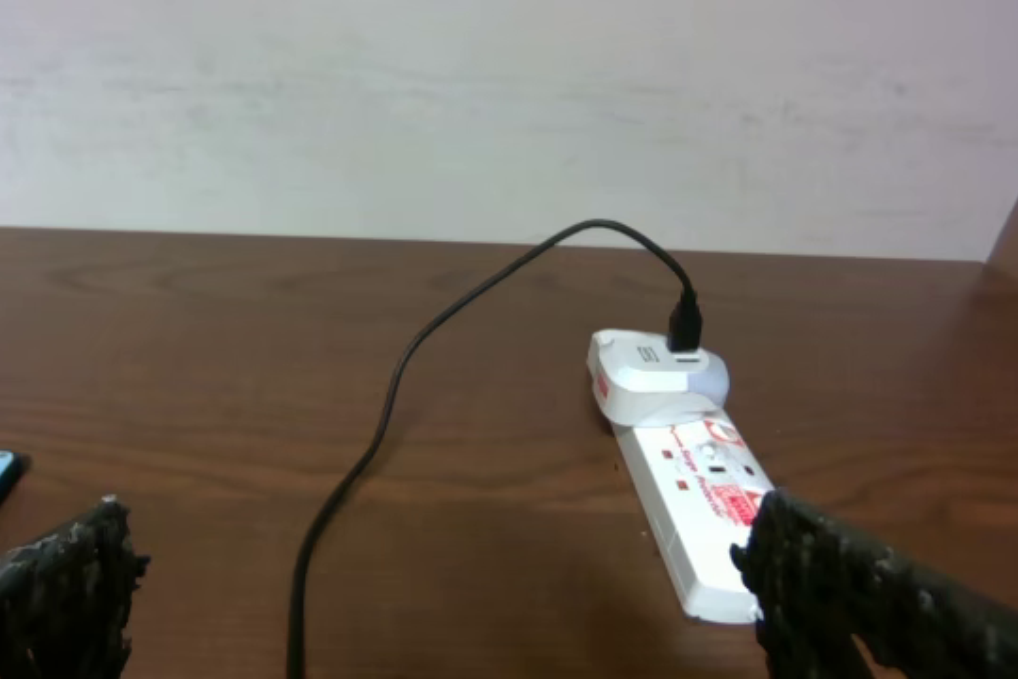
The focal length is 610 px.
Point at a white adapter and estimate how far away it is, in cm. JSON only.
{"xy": [700, 478], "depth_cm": 30.5}
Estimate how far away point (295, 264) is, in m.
0.560
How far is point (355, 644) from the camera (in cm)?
25.2
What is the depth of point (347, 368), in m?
0.422
